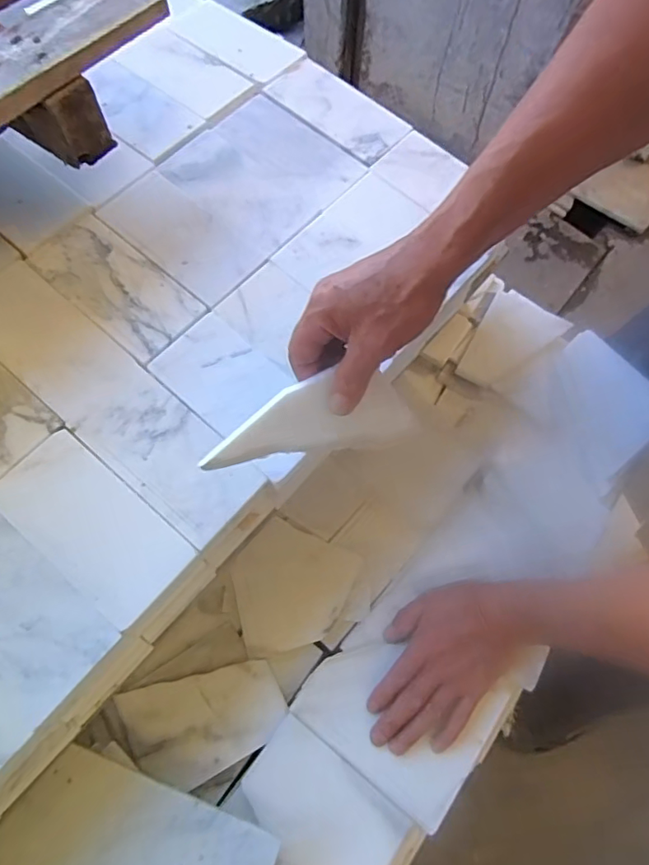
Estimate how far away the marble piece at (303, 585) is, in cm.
53.6
